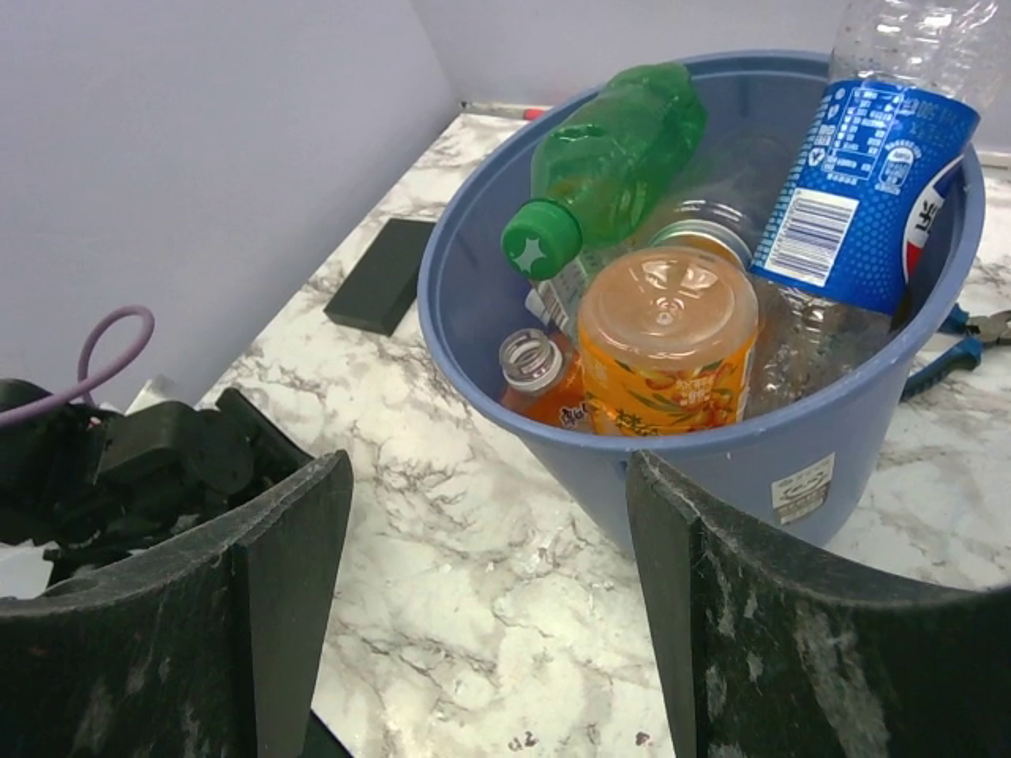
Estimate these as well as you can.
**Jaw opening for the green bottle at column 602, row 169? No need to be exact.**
About 6 centimetres.

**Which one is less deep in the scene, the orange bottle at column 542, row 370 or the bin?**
The bin.

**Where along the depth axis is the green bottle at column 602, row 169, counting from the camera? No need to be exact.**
About 27 centimetres.

